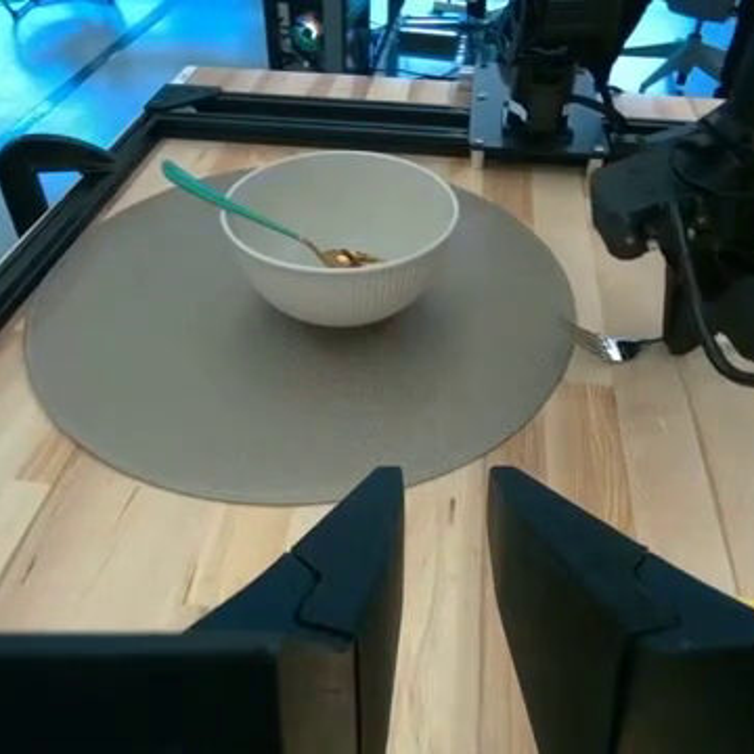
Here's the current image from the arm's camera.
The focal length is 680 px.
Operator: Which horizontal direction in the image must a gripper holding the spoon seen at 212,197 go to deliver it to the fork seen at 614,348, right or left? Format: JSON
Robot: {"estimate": "right"}
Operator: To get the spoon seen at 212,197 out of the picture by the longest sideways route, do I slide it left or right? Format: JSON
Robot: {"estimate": "right"}
